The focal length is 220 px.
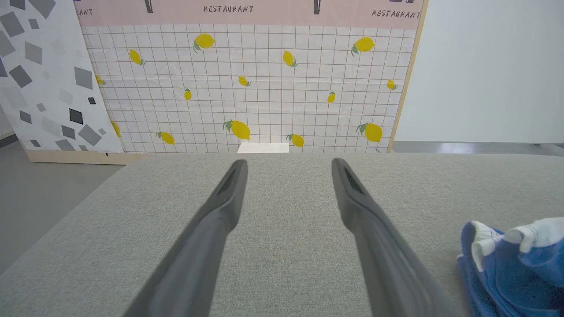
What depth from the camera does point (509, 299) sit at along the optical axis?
16.5 cm

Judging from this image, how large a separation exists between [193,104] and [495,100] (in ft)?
4.796

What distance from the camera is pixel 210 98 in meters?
0.897

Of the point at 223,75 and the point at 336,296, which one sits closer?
the point at 336,296

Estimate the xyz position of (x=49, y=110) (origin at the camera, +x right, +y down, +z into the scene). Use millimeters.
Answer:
(-1038, -178, 934)

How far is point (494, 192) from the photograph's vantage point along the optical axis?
0.331 metres

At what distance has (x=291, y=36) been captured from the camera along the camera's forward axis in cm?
78.2

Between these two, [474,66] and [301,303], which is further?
[474,66]

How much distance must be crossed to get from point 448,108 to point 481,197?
3.172ft

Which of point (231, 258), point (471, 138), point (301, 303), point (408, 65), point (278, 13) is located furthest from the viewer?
point (471, 138)

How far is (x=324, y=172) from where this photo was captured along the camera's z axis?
1.265ft

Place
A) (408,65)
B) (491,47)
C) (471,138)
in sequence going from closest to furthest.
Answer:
(408,65), (491,47), (471,138)

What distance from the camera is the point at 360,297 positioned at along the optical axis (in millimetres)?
199

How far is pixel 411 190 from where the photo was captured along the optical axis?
1.104 ft

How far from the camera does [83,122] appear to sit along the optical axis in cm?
95.8

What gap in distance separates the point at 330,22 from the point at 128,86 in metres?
0.831

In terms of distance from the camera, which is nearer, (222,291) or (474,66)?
(222,291)

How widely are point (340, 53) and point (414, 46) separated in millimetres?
275

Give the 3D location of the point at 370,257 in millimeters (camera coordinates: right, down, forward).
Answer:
(34, 40, 79)

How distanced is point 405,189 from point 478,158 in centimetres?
25.2

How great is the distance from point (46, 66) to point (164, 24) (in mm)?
550

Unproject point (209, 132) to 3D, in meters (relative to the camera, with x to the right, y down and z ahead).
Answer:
(-0.312, -0.082, 0.973)

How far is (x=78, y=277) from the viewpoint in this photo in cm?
21.9
